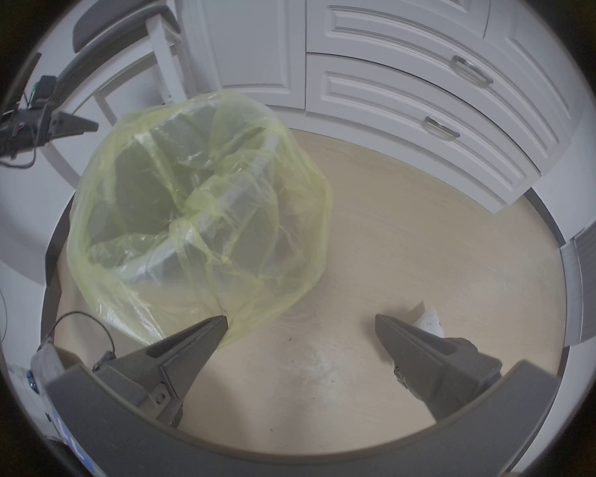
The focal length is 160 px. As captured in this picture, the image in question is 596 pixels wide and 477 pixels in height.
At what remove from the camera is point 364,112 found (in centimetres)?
36.8

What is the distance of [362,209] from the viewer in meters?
0.364

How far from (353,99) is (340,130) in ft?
0.377

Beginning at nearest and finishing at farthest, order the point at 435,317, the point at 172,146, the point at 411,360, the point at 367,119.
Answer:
the point at 411,360
the point at 172,146
the point at 435,317
the point at 367,119

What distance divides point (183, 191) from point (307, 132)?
1.571 ft

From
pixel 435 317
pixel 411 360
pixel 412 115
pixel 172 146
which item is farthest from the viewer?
pixel 412 115

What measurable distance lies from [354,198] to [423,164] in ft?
1.001

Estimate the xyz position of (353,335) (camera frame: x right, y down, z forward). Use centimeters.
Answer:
(9.9, 17.1, 25.1)

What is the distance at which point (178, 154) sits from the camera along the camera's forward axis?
0.167 meters

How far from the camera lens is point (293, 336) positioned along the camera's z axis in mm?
253

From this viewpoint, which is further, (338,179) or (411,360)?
(338,179)

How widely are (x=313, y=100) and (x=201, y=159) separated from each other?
0.415m

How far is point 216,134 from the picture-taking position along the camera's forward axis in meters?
0.164

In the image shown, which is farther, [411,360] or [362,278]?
[362,278]

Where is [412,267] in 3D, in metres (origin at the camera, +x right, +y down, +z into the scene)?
(0.248, 0.061, 0.301)

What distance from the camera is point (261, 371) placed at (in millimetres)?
225

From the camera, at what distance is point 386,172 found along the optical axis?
1.392ft

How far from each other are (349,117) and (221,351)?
0.657 m

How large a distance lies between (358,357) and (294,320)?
0.133 metres

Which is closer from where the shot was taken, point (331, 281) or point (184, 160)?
point (184, 160)

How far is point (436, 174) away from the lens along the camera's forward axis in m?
0.413

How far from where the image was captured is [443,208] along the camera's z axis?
0.372m

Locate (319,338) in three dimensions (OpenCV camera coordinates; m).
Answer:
(0.037, 0.172, 0.251)
